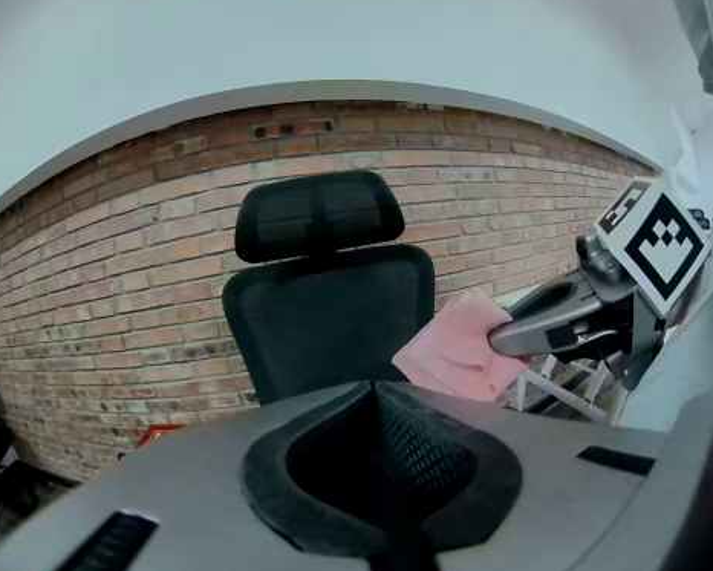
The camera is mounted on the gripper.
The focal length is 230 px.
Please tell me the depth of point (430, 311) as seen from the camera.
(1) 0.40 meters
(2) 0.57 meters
2
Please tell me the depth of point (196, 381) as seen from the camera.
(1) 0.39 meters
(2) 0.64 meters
2
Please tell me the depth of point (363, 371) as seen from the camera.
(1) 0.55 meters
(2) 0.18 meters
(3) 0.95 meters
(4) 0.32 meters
1
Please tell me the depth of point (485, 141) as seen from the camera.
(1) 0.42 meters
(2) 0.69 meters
2
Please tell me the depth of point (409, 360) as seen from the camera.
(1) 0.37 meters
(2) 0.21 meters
2
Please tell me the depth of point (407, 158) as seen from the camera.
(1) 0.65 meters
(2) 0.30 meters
1
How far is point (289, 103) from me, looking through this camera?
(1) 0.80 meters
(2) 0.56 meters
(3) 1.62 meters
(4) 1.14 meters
2
